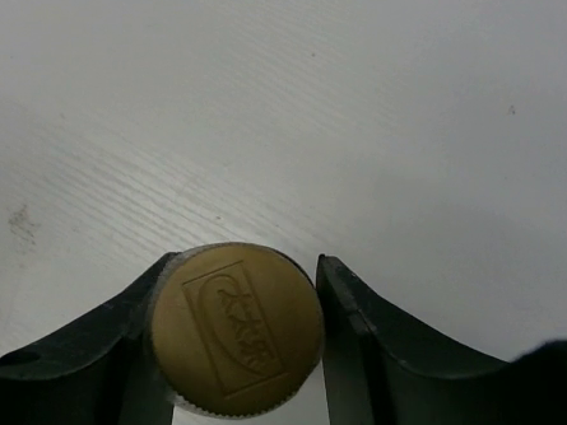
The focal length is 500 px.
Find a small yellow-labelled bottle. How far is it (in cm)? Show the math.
Pixel: (236, 331)
Edge pixels: (223, 243), (250, 416)
Size in pixels = √((250 − 223)² + (416 − 243)²) = 175 px
Real size ≈ 2.8 cm
Depth = focal length × real size / size in pixels = 500 × 2.8 / 175 = 8.0 cm
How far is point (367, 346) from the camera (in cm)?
8.1
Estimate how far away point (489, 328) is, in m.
0.220
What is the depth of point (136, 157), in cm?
24.4
